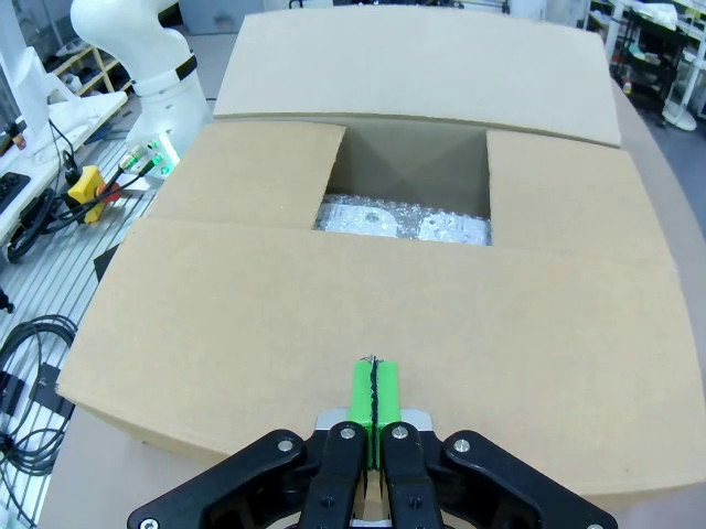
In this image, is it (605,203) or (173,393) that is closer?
(173,393)

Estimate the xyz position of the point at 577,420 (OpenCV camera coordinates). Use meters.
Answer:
(0.089, 0.059, 0.135)

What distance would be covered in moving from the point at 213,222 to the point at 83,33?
446 millimetres

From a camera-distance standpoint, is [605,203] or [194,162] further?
[194,162]

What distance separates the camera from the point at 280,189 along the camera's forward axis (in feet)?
0.827

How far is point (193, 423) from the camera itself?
15.6 cm

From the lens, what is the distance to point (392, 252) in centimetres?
20.3

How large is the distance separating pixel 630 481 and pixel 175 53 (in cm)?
71.2

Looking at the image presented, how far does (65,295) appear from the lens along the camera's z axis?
1.750 feet

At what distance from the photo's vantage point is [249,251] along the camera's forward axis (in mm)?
211

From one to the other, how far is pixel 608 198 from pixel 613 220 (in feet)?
0.074

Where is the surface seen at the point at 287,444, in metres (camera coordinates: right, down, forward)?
(-0.018, 0.046, 0.098)

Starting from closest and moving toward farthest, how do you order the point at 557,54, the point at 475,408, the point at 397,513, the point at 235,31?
the point at 397,513, the point at 475,408, the point at 557,54, the point at 235,31

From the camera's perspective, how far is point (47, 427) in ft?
1.287

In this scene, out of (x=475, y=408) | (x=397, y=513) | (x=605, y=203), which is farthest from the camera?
(x=605, y=203)

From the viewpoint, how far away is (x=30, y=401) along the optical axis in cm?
40.8

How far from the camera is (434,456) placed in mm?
96

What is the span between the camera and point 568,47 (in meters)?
0.274

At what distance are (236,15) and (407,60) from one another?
11.987 feet

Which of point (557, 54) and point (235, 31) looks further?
point (235, 31)

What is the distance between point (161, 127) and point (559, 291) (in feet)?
2.126

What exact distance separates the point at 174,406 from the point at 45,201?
0.730 metres

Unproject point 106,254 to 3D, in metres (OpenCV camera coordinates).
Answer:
(-0.395, -0.030, 0.555)
